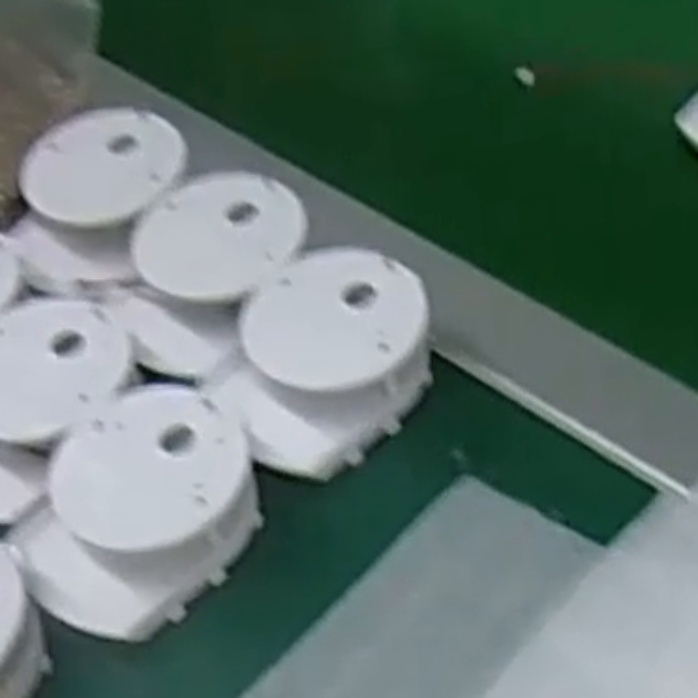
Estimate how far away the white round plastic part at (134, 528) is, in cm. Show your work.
Edge pixels: (215, 402), (64, 624)
Physical span ≈ 8.9 cm
Span in the image = √((215 − 64)² + (624 − 402)²) = 268 px
Focal length ≈ 1310 px
Depth = focal length × physical span / span in the image = 1310 × 8.9 / 268 = 43.5 cm
